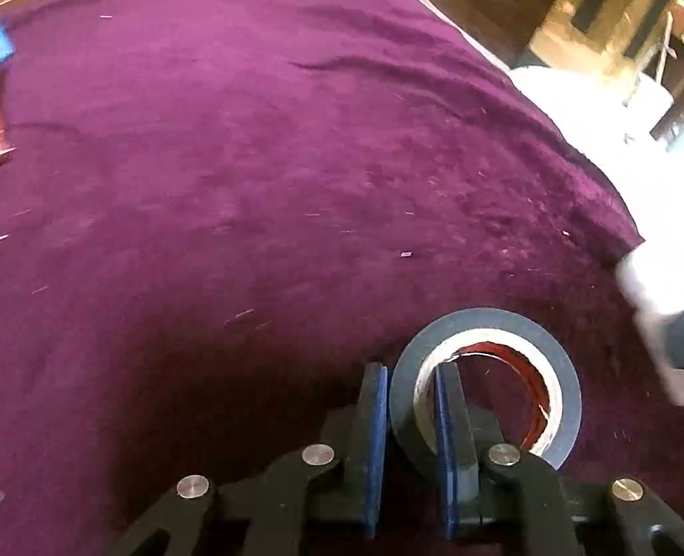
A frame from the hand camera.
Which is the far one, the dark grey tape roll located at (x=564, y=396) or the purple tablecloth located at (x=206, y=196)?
the purple tablecloth
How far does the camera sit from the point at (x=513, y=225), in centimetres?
about 22.5 centimetres
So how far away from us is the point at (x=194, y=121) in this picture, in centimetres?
about 24.0 centimetres
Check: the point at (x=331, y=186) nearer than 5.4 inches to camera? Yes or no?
no
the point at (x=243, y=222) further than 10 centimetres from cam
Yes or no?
yes
